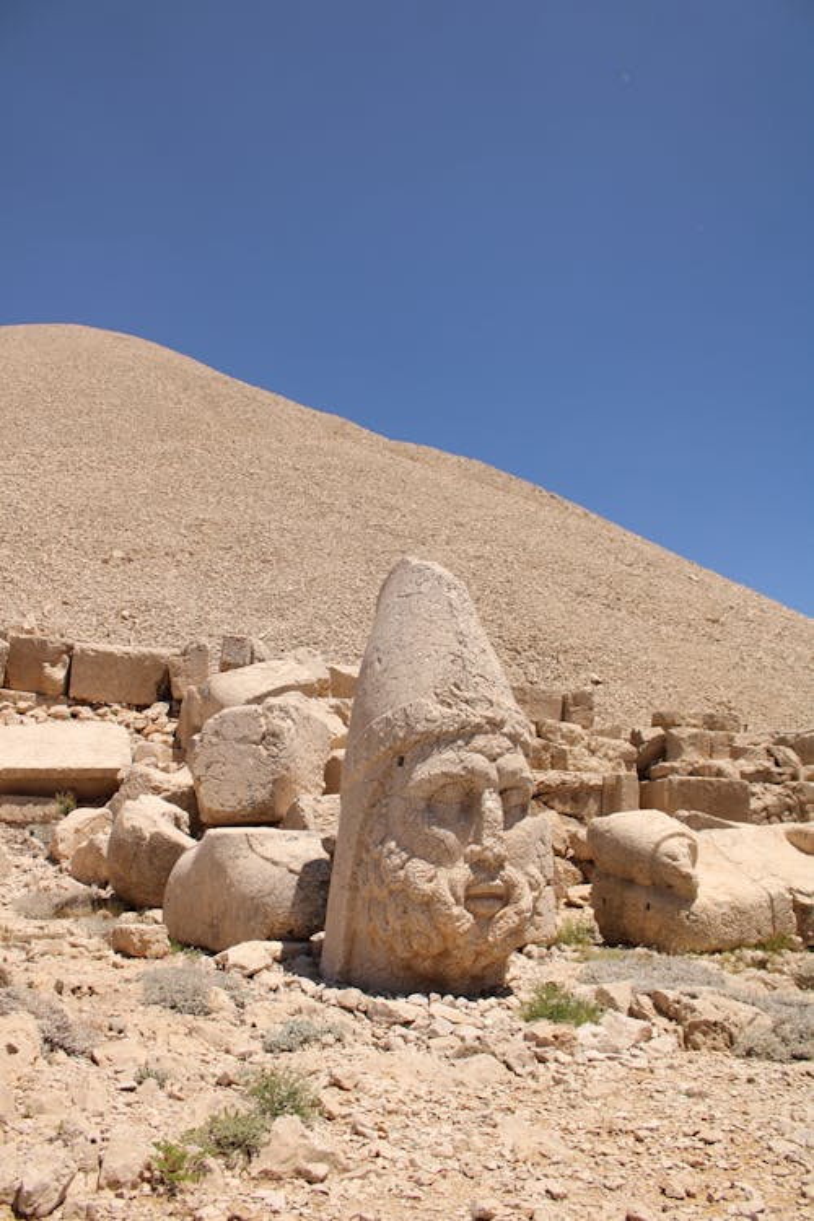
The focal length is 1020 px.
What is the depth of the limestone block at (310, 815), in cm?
625.8
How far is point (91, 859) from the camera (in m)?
6.85
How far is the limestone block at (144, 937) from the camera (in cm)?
521.5
